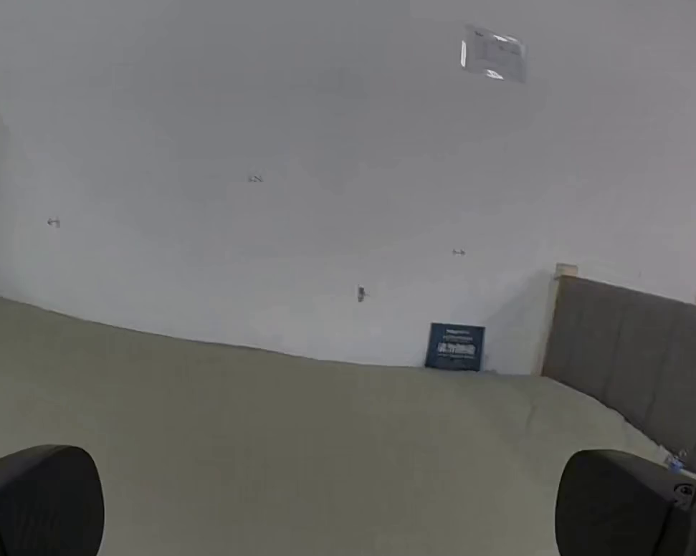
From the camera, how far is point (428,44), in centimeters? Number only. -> 107.6
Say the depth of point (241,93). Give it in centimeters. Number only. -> 105.2
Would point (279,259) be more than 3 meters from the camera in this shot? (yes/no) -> no
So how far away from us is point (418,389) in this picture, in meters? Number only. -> 0.954
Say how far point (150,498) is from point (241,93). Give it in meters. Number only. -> 1.021
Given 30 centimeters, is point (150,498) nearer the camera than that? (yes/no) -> no
